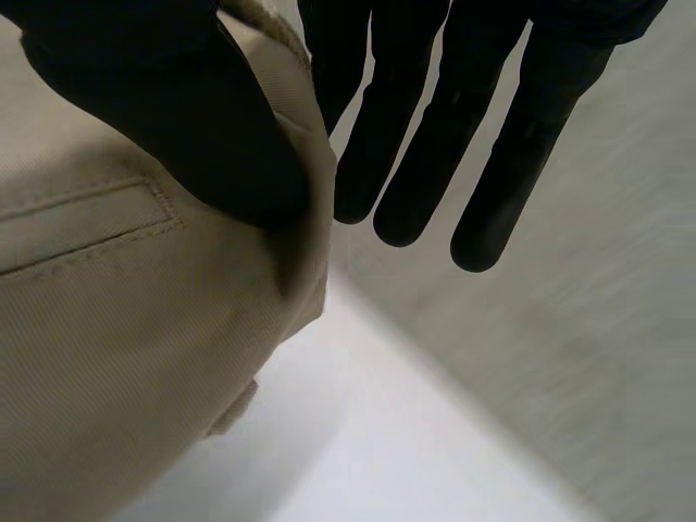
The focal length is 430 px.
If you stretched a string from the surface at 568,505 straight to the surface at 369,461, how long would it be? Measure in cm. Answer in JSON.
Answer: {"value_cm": 36.3}
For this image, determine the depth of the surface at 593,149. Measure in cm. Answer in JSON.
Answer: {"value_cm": 51.9}
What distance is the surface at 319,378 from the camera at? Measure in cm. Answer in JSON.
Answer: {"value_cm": 42.6}
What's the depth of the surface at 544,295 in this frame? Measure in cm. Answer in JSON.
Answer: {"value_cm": 55.6}
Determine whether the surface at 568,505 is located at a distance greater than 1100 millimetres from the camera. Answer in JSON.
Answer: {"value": false}
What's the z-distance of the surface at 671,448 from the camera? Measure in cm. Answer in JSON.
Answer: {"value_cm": 52.0}
